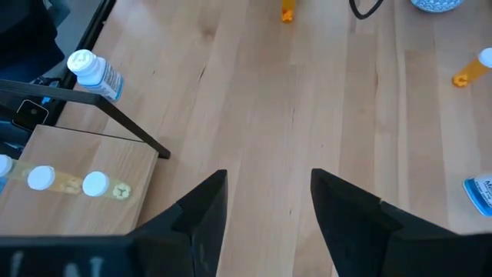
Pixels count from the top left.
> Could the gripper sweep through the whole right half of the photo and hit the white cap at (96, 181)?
No
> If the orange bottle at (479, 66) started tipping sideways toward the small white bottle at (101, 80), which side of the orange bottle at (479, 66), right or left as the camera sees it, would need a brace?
Left
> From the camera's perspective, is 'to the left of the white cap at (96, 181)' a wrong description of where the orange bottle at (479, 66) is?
Yes
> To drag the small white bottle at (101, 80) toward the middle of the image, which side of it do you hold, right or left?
Right
